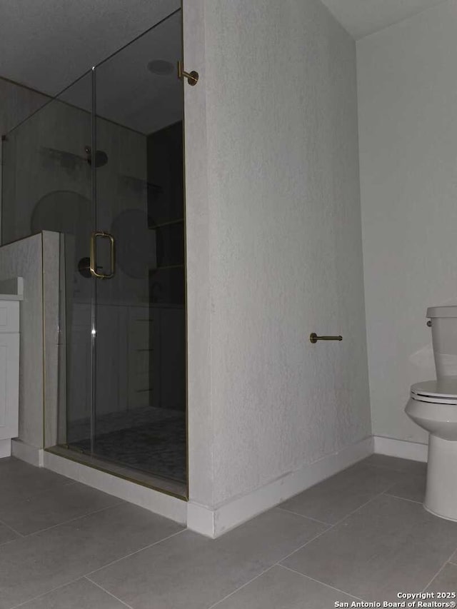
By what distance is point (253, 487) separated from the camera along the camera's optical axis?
1771 millimetres

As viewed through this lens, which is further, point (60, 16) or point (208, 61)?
point (60, 16)

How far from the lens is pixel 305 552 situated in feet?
4.84

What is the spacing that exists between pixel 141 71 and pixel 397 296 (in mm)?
1721

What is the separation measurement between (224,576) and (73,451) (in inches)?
49.4

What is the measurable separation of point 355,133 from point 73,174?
5.19 ft

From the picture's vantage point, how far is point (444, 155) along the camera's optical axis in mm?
2357

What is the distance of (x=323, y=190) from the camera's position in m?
2.33

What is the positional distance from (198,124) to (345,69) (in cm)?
134

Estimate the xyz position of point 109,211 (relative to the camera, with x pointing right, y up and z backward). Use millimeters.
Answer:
(-591, 461, -2336)

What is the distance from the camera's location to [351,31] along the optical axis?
2.61 m

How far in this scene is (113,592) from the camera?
49.6 inches

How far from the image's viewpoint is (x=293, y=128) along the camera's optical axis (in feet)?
6.95

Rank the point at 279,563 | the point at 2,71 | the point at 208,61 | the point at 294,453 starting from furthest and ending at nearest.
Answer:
the point at 2,71 → the point at 294,453 → the point at 208,61 → the point at 279,563

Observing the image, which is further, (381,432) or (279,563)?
(381,432)

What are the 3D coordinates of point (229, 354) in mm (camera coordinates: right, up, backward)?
(4, -180, -1691)

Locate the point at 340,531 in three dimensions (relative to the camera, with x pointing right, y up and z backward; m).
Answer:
(0.39, -0.78, -1.62)

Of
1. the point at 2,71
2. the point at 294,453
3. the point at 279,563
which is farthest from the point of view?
the point at 2,71

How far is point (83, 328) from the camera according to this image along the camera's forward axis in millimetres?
2381

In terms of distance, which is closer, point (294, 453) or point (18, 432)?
point (294, 453)

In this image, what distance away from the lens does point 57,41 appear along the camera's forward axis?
271 cm

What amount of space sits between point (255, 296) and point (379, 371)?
1109mm

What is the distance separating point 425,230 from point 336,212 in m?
0.46
